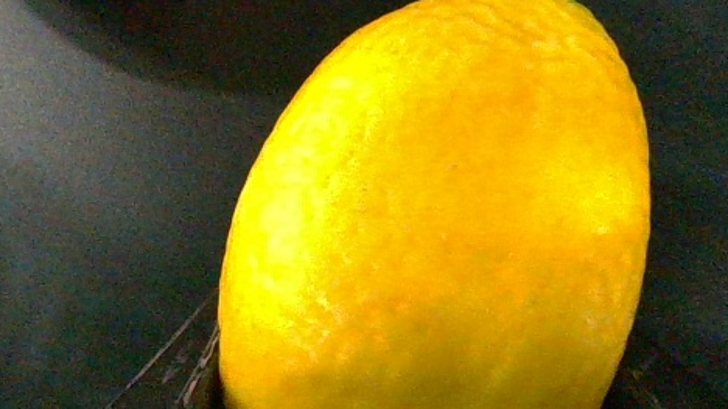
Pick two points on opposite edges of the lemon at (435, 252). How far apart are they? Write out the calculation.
True size ≈ 4.9 cm
Edge pixels: (226, 252), (644, 252)
Size in pixels = 644 − 226 = 418 px
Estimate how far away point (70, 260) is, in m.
0.14
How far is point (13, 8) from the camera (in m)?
0.15
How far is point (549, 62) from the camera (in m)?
0.07
